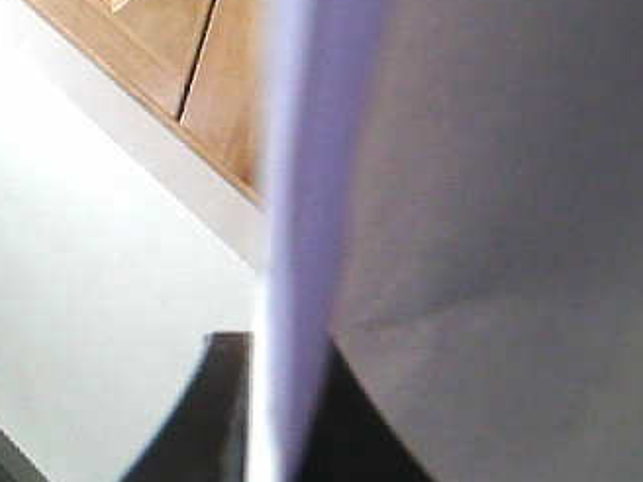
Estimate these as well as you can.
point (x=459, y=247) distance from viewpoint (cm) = 30.4
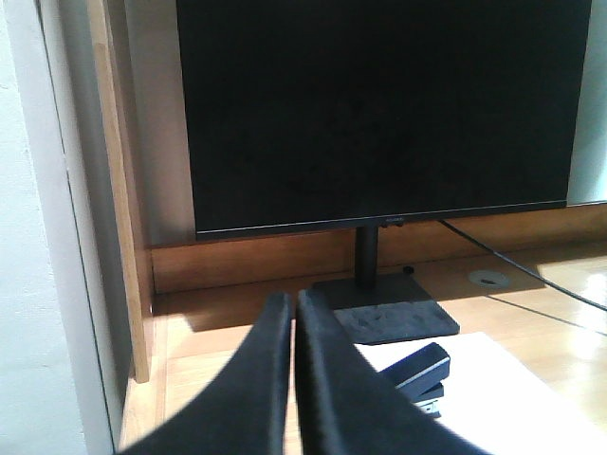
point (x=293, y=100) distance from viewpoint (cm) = 56.0
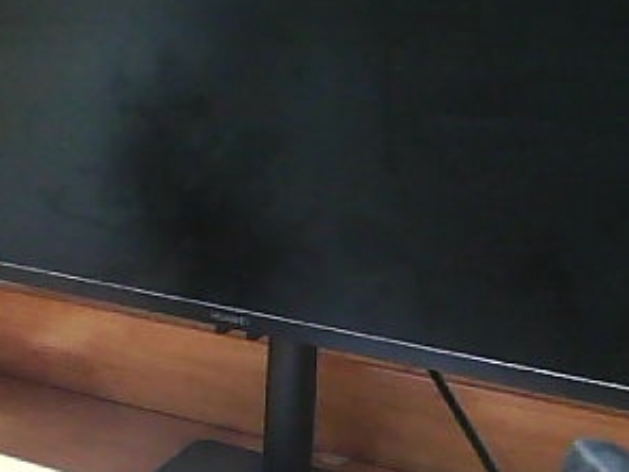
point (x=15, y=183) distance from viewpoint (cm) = 70.3
